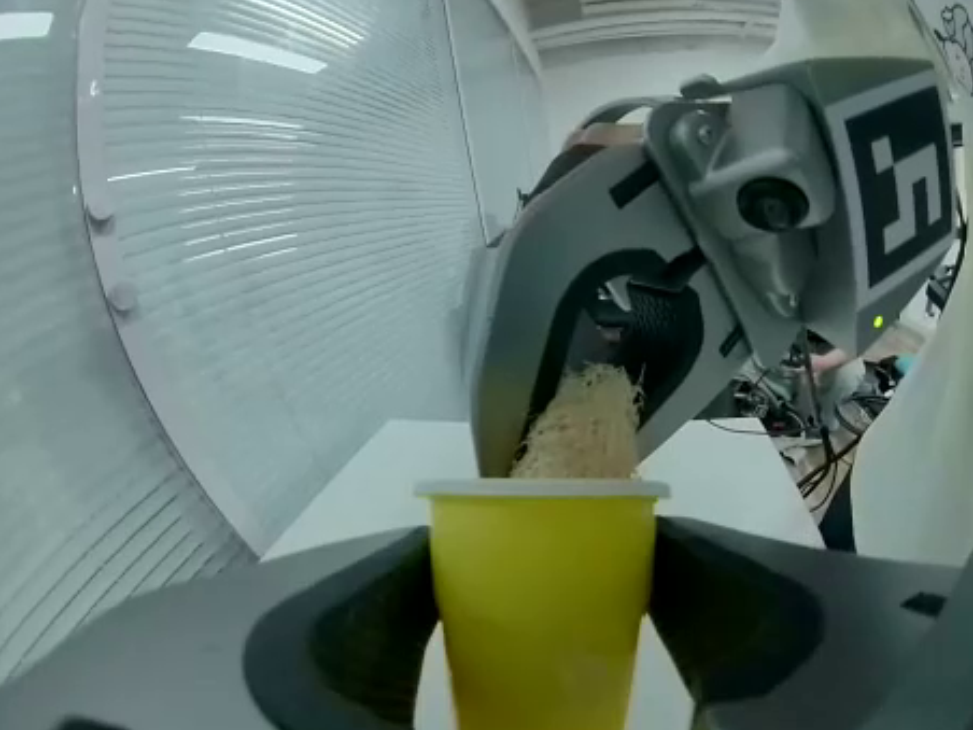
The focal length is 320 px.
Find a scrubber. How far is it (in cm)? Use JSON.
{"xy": [580, 429], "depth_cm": 10.3}
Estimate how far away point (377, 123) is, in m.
0.581
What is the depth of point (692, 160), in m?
0.084
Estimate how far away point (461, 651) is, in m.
0.064
